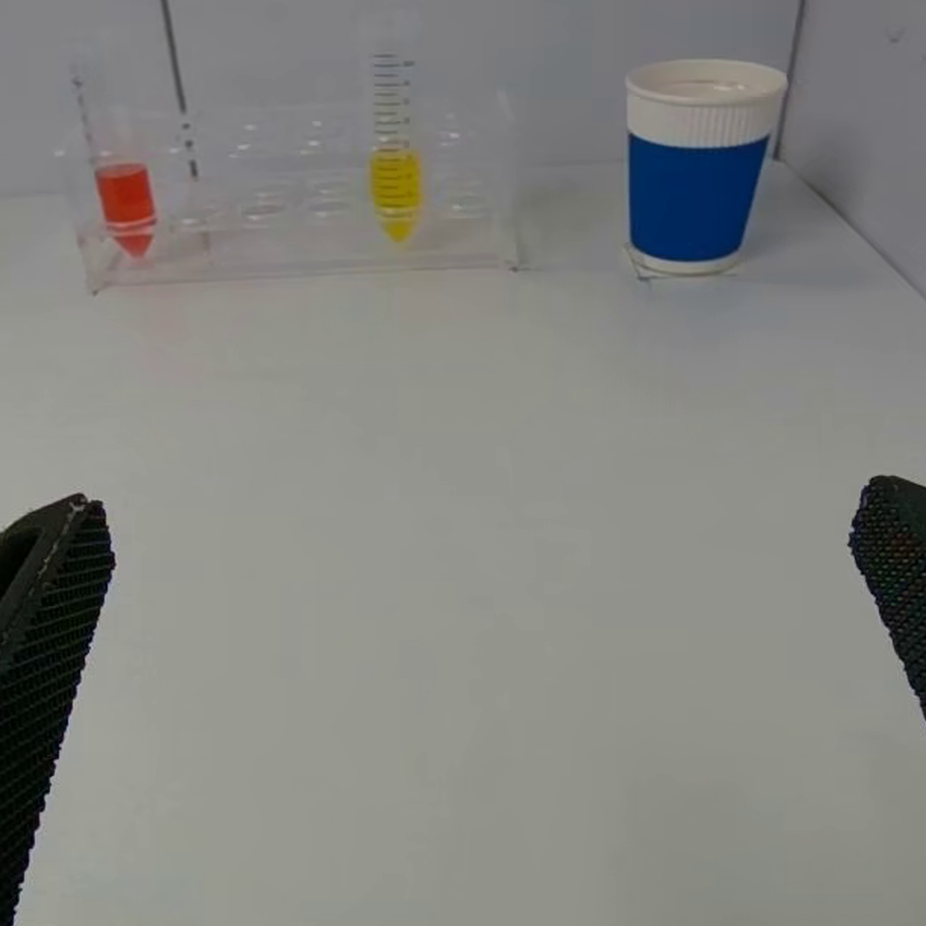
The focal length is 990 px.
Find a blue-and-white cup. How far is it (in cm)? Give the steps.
Position in the image: (705, 103)
Edge pixels: (629, 166), (761, 166)
Apparent size = 761 - 629 = 132 px
Physical size ≈ 6.4 cm
Depth = focal length · physical size / apparent size = 990 · 6.4 / 132 = 48.0 cm
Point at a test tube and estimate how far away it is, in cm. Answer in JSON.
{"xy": [388, 62], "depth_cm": 49.9}
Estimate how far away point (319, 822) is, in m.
0.263
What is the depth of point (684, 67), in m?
0.509
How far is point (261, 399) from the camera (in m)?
0.440
